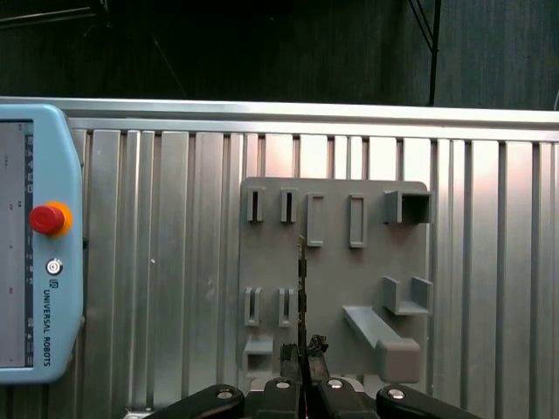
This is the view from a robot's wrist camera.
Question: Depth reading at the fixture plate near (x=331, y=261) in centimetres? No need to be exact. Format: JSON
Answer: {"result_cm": 38}

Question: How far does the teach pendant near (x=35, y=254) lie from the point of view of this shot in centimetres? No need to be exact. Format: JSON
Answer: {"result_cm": 36}

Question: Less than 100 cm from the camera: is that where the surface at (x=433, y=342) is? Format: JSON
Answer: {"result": true}

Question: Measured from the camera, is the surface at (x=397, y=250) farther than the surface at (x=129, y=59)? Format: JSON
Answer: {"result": false}

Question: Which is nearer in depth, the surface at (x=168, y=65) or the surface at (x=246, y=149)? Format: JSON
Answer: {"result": "surface at (x=246, y=149)"}

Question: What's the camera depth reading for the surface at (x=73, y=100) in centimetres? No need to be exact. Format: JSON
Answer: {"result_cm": 39}

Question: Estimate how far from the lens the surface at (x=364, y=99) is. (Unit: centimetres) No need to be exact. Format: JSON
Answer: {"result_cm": 122}

